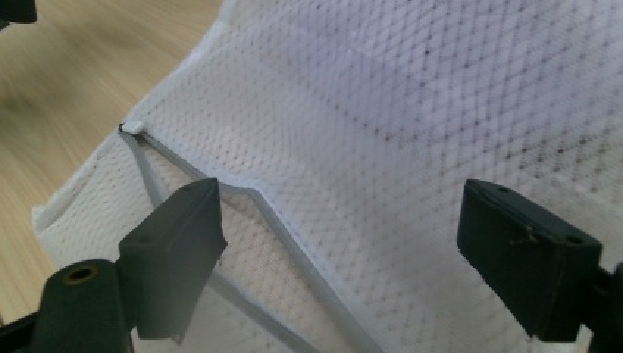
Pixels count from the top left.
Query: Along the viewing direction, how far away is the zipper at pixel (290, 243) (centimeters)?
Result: Roughly 16.6 centimeters
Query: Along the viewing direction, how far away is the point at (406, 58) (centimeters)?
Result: Roughly 16.6 centimeters
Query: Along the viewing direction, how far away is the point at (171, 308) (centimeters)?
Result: Roughly 6.7 centimeters
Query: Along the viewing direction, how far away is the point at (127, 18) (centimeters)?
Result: Roughly 30.0 centimeters
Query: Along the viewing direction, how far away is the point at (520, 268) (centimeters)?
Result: Roughly 7.3 centimeters
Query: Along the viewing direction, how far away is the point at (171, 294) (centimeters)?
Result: Roughly 6.7 centimeters
